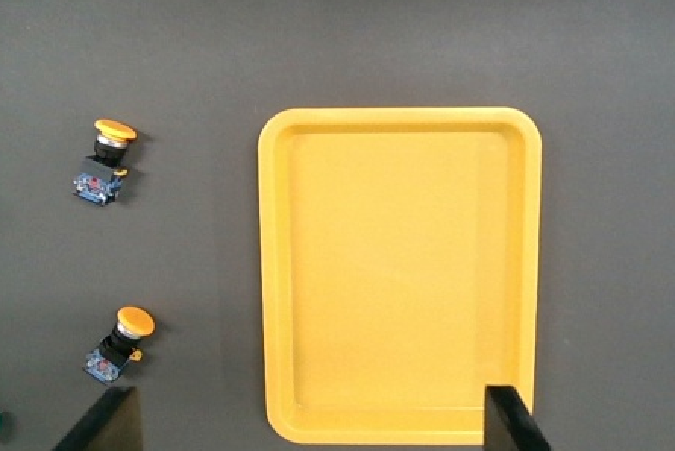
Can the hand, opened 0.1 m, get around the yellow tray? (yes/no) No.
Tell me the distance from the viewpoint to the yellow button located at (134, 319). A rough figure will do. 0.59 m or so.
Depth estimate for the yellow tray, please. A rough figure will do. About 0.58 m from the camera.
